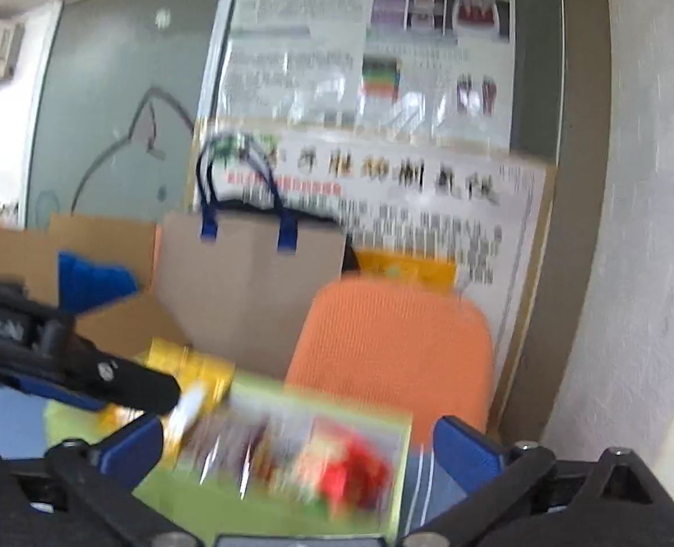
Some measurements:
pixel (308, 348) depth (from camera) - 78.8 cm
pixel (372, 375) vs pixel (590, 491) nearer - pixel (590, 491)
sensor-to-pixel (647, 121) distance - 70.3 cm
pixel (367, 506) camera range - 29.7 cm
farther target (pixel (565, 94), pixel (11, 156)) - pixel (11, 156)
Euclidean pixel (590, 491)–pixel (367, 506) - 26.9 cm
